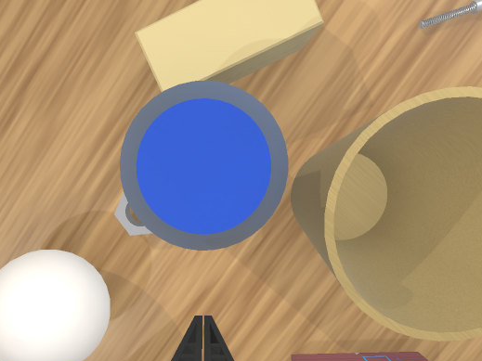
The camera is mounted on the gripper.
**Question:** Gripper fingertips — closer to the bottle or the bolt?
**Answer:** the bottle

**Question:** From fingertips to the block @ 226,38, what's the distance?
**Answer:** 130 mm

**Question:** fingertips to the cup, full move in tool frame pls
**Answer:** right 106 mm; up 42 mm; forward 49 mm

